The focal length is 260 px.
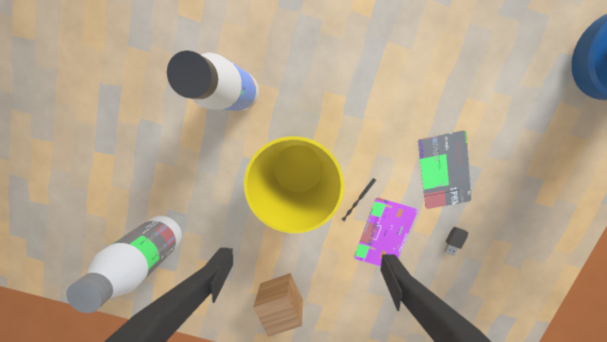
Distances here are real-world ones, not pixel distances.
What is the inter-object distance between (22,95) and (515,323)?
0.675m

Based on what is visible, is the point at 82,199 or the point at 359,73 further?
the point at 82,199

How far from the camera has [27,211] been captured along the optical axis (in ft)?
1.090

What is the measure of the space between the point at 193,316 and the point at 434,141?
0.388m

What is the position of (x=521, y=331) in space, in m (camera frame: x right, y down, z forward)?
(0.292, 0.214, 0.347)

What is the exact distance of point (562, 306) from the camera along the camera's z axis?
3.732ft

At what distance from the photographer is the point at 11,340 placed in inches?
50.09

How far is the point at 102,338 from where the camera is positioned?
1253 mm

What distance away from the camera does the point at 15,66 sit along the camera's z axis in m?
0.294

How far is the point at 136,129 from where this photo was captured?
305 millimetres

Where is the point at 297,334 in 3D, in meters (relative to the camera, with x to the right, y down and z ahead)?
(-0.009, 0.227, 0.360)

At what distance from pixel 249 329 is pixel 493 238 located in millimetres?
340

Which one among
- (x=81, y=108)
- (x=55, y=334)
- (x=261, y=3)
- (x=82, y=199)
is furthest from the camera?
(x=55, y=334)

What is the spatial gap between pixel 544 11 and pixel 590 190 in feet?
0.686

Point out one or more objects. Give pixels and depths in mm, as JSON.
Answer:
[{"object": "bottle", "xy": [211, 81], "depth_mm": 173}, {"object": "card", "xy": [385, 231], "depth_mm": 322}, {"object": "cube", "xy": [279, 305], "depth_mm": 300}, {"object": "cup", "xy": [294, 184], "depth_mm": 309}, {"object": "USB stick", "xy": [455, 240], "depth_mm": 312}]

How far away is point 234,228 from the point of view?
32.8 centimetres

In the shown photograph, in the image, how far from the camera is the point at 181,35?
281 millimetres

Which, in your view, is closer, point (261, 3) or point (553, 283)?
point (261, 3)
